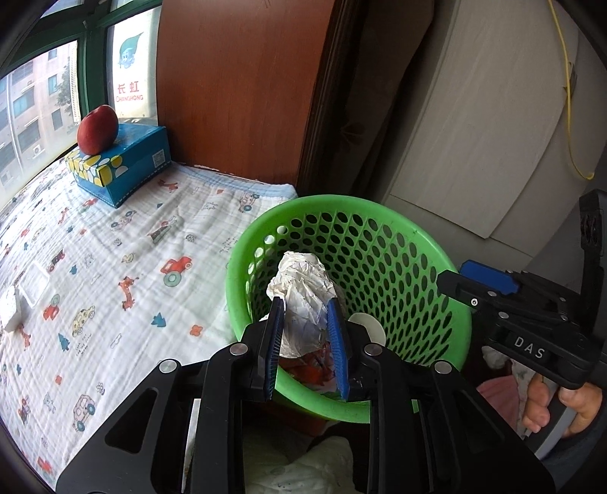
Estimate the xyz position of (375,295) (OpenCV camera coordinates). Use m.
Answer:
(0.118, 0.084, 0.378)

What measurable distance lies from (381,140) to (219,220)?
58.5 cm

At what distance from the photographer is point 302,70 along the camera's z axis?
247 mm

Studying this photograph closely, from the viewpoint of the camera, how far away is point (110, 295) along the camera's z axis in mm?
206

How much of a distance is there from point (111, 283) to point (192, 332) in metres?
0.138

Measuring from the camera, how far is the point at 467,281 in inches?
5.30

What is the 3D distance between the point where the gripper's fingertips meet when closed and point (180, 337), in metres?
0.150

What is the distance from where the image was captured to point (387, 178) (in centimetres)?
61.2

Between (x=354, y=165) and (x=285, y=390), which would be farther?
(x=354, y=165)

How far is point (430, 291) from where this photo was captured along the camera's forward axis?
28.1 cm

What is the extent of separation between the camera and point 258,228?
23.8 centimetres

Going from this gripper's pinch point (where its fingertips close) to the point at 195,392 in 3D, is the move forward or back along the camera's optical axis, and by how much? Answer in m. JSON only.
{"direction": "back", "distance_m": 0.070}

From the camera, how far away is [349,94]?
50.6 cm

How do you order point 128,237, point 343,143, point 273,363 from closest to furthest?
point 273,363, point 128,237, point 343,143

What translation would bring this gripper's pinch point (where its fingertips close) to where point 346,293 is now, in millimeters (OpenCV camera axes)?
(75, 52, 285)

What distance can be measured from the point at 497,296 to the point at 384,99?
1.870 feet

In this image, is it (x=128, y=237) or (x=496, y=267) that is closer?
(x=128, y=237)

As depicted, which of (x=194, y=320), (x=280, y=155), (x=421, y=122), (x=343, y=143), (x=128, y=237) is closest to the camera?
(x=194, y=320)

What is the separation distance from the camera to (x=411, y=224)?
301mm

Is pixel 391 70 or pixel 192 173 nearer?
pixel 192 173

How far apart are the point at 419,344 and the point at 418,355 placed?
0.019 metres

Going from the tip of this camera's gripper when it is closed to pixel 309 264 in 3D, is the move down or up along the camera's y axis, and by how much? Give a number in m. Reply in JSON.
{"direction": "up", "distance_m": 0.024}

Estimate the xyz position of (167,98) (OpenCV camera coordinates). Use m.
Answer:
(-0.247, -0.262, 0.301)

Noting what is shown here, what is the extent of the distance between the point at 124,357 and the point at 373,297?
0.373 metres

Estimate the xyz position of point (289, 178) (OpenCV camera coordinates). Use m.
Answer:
(-0.027, -0.109, 0.374)

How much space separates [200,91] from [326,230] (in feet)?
0.996

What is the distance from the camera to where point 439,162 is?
1.568 feet
